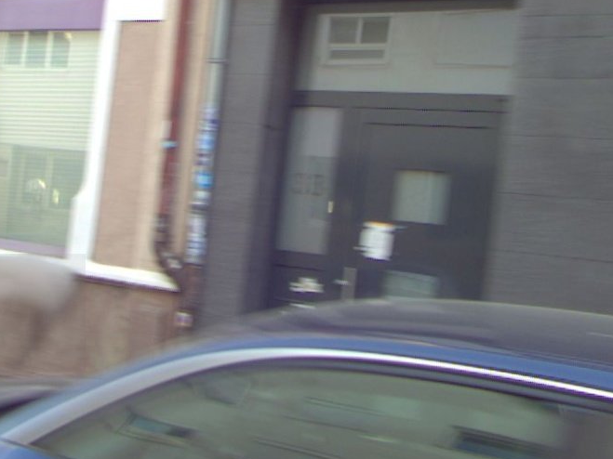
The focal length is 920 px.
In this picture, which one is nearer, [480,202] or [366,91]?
[480,202]

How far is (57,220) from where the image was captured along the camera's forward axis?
660 centimetres

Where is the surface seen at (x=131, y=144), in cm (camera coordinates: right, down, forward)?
(-119, -56, 614)

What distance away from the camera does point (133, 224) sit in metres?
6.11

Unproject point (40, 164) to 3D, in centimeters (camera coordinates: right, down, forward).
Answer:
(-199, -47, 669)

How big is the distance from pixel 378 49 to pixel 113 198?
1968 mm

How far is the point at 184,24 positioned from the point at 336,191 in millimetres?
1402

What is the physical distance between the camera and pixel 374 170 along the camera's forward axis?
573 centimetres

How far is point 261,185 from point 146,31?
1.34m

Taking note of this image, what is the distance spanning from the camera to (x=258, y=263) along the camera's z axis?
5864 mm

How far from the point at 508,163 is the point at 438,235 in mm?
648

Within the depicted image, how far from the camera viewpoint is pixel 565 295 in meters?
4.99

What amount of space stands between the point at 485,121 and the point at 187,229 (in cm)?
189

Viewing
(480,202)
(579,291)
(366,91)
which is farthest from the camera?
(366,91)

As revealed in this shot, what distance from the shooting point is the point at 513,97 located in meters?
5.41

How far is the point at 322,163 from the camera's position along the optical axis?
5936 mm

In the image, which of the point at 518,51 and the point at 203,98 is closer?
the point at 518,51

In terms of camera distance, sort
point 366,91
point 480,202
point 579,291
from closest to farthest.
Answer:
point 579,291 → point 480,202 → point 366,91

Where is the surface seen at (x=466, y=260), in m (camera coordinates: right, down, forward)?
(0.89, 0.17, 5.48)

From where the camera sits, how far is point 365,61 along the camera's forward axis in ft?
19.2

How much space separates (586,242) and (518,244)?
326 mm

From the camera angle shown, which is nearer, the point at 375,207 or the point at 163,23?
the point at 375,207

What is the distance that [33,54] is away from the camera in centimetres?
683
